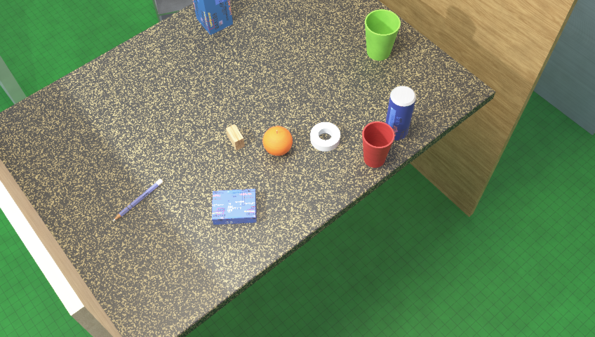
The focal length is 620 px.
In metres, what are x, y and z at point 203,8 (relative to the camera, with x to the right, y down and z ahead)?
(-0.224, -0.384, 1.480)

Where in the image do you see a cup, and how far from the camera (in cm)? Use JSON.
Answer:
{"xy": [381, 26], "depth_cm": 148.4}

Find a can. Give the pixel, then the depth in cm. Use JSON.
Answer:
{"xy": [400, 111], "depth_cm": 128.0}

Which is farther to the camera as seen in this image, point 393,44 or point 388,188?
point 388,188

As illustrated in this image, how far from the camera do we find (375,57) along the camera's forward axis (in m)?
1.488

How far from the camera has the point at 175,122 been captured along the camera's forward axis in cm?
141.4

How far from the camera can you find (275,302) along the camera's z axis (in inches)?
81.57

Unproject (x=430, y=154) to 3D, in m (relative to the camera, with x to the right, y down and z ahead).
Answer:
(0.471, -0.051, 2.188)

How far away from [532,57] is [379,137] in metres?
0.501

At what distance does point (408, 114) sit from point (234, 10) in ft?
1.895

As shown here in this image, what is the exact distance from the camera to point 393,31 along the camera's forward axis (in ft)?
4.811

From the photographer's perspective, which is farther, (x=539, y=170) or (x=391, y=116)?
(x=539, y=170)

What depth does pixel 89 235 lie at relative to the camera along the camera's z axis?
1.270 meters

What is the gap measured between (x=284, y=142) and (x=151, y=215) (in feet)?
1.046

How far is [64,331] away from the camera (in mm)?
2035

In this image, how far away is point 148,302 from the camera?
1.194 m

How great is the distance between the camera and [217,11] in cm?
150.6

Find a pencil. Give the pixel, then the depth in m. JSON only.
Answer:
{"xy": [139, 199], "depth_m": 1.301}

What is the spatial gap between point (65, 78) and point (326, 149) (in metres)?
0.659
